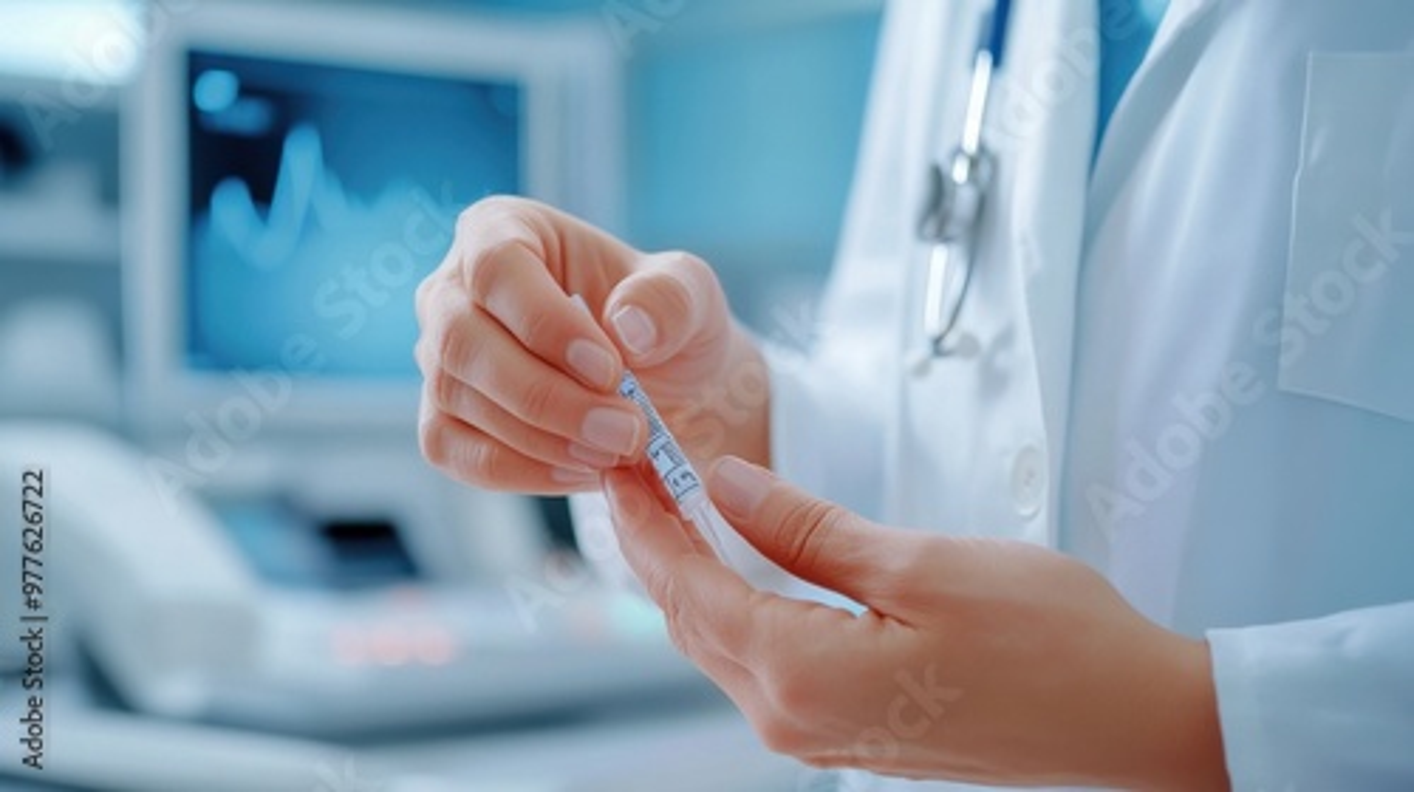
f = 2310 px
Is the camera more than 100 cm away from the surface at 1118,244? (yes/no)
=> No.
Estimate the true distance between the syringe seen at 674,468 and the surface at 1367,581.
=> 17.0 cm.
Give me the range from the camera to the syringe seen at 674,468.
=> 56.1 cm.
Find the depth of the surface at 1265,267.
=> 56.9 cm.
